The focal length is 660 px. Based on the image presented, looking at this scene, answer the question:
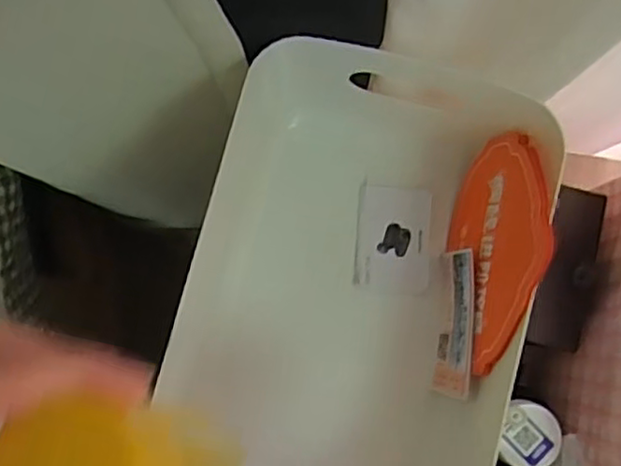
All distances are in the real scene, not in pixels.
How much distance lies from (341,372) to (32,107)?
1.933 ft

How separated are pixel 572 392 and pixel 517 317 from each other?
7.5 cm

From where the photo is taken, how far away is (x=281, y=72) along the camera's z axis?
48.5 centimetres

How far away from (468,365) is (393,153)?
16.6 cm

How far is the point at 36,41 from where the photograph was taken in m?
0.828

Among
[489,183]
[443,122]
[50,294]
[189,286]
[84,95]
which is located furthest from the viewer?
[84,95]

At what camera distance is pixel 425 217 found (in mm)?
506

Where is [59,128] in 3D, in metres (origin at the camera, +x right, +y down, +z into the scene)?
(-0.330, -0.137, 0.873)

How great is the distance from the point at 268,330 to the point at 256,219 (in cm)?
8.2

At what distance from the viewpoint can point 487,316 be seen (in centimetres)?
43.0

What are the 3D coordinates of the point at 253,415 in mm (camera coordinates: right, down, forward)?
(-40, 128, 468)

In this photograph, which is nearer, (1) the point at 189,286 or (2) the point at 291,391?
(1) the point at 189,286

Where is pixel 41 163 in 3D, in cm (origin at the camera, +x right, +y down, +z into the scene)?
(-36.1, -9.4, 89.1)

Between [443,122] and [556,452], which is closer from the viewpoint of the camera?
[556,452]

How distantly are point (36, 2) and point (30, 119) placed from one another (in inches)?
5.69

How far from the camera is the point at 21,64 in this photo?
0.823 metres

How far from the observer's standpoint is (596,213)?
42.1cm

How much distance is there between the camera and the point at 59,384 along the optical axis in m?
0.175

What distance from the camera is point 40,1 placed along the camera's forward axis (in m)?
0.818

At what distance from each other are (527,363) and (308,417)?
0.171 metres

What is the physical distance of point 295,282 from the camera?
0.498m

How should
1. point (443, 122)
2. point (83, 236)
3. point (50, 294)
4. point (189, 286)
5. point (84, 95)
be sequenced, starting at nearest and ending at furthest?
1. point (189, 286)
2. point (443, 122)
3. point (50, 294)
4. point (84, 95)
5. point (83, 236)
